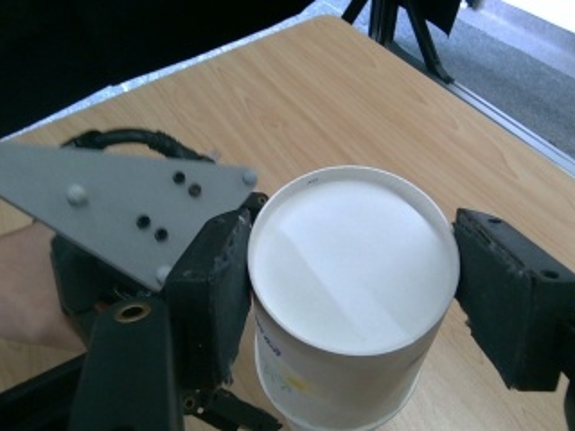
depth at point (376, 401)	10.9 centimeters.
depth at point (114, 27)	113.4 centimeters.
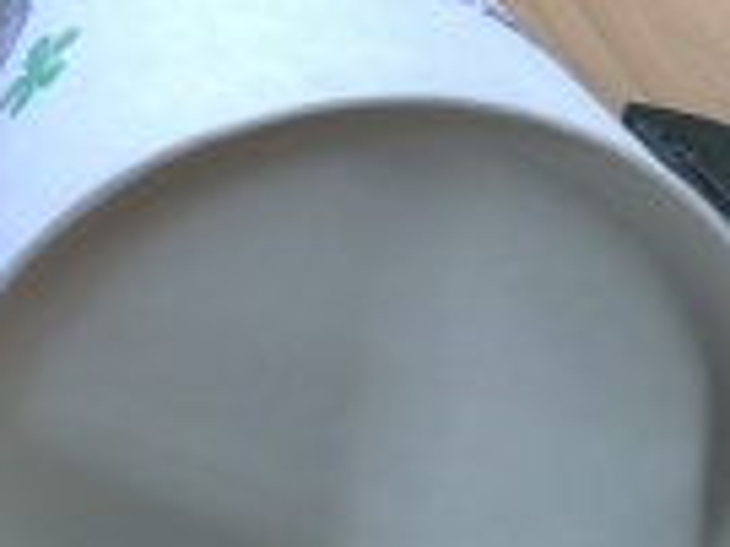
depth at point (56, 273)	6.7 centimeters.
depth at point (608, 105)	28.3 centimeters.
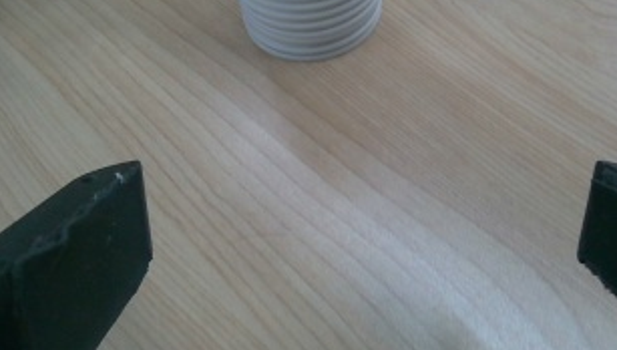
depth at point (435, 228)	16.5 centimeters.
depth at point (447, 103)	19.1 centimeters.
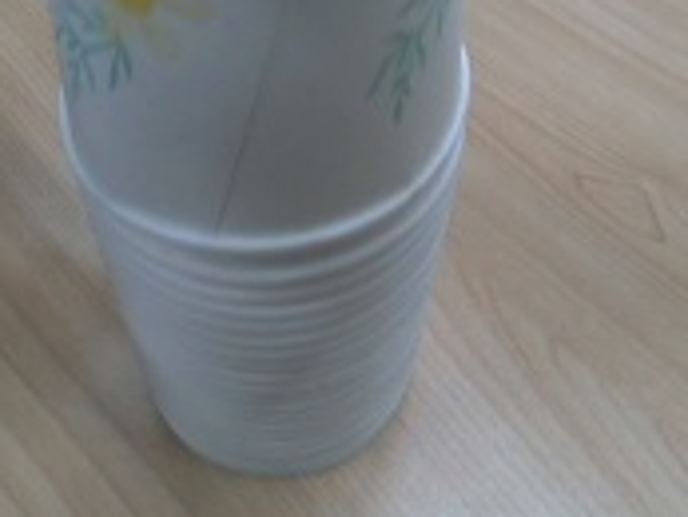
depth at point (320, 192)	12.6 centimeters.
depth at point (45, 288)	24.6 centimeters.
